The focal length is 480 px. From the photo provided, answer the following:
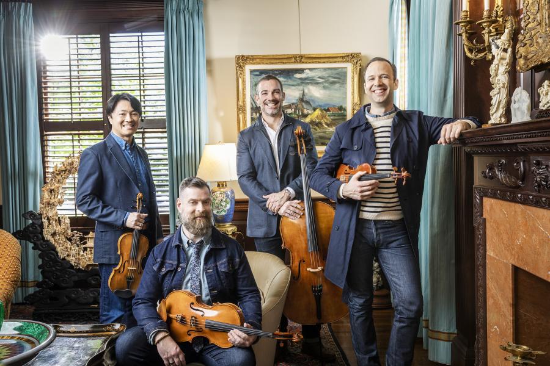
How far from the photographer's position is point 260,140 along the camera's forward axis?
8.98 ft

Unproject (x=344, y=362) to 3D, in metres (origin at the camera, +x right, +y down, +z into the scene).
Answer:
(0.40, 1.03, 2.75)

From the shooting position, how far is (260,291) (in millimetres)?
2523

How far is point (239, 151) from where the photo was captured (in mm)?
2785

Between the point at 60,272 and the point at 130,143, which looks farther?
the point at 60,272

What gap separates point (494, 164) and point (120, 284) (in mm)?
1750

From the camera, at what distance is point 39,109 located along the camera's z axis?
4422mm

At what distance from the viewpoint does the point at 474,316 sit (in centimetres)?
249

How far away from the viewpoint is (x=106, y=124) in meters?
4.44

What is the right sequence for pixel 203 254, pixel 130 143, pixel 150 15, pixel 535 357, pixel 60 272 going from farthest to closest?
1. pixel 150 15
2. pixel 60 272
3. pixel 130 143
4. pixel 203 254
5. pixel 535 357

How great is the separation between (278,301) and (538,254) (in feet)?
3.58

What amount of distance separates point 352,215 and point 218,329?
0.79 meters

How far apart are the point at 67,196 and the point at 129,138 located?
229 centimetres

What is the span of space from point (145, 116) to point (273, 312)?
9.28 feet

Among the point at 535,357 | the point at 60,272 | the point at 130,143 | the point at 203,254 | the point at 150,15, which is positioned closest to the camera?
the point at 535,357

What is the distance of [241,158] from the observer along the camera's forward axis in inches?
109

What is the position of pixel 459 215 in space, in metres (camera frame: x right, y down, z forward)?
(0.99, 0.17, 2.57)

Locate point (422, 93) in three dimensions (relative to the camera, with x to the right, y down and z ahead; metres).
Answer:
(0.92, -0.56, 3.01)

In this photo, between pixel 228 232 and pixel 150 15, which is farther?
pixel 150 15

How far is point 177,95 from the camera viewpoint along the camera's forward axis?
423 centimetres

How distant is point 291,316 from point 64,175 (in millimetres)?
2297

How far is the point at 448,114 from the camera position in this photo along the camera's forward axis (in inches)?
106

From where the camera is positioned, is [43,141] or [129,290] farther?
[43,141]
